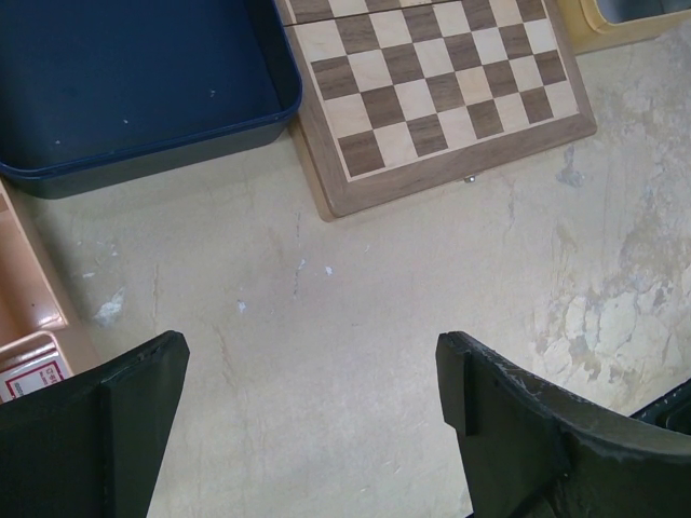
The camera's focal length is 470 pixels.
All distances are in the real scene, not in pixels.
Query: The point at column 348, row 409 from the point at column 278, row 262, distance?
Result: 4.9 in
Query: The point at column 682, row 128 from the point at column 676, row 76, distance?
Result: 2.5 in
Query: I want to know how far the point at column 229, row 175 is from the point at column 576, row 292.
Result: 13.4 in
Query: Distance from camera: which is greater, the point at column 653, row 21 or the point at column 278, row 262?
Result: the point at column 653, row 21
